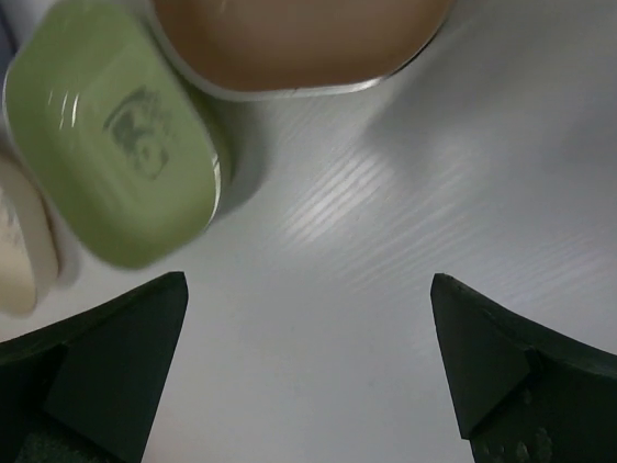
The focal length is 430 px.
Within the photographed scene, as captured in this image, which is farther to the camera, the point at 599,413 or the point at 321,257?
the point at 321,257

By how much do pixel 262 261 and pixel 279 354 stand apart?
0.236 feet

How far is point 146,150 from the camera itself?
0.906ft

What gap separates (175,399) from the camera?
370 millimetres

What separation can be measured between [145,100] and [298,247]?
0.419ft

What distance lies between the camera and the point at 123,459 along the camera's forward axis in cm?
10.7

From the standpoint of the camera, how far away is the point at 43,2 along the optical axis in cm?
26.7

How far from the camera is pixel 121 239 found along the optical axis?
30.6 cm

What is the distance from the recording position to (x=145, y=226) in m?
0.301

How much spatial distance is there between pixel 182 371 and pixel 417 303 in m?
0.210

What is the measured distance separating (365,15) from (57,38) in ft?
0.567

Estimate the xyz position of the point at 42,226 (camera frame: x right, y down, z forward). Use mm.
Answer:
(-214, -4, 351)

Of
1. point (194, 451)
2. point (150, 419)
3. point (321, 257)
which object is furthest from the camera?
point (194, 451)

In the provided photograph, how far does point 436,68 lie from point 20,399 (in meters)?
0.187

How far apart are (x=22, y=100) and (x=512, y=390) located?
1.012 feet

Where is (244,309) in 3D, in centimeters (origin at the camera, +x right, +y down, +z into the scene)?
(-4.3, 5.3, 29.5)

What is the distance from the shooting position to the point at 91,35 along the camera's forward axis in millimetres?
243

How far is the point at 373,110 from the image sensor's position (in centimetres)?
20.8

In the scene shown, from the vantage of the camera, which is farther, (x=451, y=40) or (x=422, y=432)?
(x=422, y=432)

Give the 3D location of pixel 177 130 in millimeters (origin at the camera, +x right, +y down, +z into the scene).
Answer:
(-78, -61, 260)

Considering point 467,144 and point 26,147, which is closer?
point 467,144

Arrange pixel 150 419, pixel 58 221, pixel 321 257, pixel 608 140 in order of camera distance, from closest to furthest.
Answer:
pixel 150 419
pixel 608 140
pixel 321 257
pixel 58 221

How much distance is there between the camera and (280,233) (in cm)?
25.9
